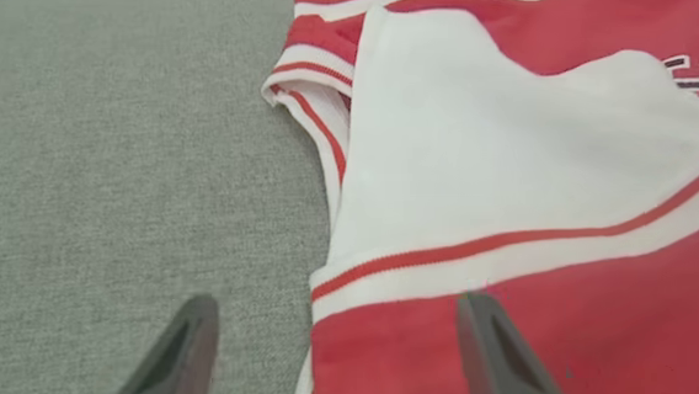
* **the spot at (355, 340) observed depth:** 5.6 in.
* **the spot at (170, 197) ↔ the spot at (431, 36) distance:** 4.3 in.
* **the spot at (431, 36) depth from viewpoint:** 8.9 in.
* **distant one of the spot at (224, 326), the spot at (170, 197):** The spot at (170, 197).
* **the spot at (437, 209)-the spot at (90, 131) closer to camera:** The spot at (437, 209).
* **the spot at (112, 283) distance from viewpoint:** 6.4 in.
* **the spot at (355, 340) / the spot at (224, 326) distance:** 1.4 in.
